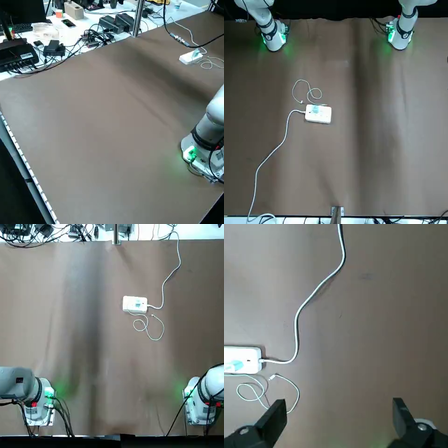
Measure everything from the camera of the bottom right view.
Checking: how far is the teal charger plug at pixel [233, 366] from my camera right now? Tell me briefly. The depth is 619 mm.
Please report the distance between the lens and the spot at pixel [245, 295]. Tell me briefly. About 638 mm.
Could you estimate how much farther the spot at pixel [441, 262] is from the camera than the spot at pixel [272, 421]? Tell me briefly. The spot at pixel [441, 262] is farther by 436 mm.
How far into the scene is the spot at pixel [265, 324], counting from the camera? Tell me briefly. 645 mm from the camera.
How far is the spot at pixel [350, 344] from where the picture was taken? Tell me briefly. 625 mm or so.
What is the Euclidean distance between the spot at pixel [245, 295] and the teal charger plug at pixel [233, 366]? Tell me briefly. Somewhere around 240 mm.
